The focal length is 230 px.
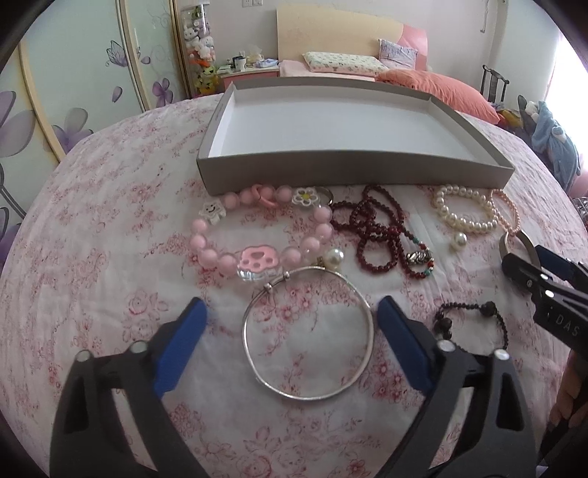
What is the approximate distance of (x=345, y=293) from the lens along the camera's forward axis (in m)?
0.121

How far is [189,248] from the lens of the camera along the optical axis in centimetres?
13.8

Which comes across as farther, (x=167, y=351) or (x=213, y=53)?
(x=213, y=53)

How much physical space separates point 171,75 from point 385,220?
2.047 m

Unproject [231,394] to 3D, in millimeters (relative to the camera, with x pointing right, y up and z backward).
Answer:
(-30, -76, -89)

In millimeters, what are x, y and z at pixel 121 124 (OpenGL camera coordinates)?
(-327, 220, -294)

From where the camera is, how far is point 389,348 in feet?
0.336

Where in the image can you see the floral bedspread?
[92,257]

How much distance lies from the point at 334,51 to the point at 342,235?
216.8cm

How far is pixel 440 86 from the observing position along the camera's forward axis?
803 mm

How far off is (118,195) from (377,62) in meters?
2.054

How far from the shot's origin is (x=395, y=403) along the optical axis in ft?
0.277

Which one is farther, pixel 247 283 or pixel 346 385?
pixel 247 283

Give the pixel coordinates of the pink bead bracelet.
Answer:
(263, 235)

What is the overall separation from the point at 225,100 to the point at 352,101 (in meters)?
0.176

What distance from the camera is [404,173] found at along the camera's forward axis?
0.161 m

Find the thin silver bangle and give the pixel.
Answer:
[309,333]

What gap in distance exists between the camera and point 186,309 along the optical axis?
0.311ft

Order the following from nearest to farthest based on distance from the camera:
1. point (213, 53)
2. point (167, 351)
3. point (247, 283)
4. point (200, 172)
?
point (167, 351), point (247, 283), point (200, 172), point (213, 53)

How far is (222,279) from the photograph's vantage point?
0.126m
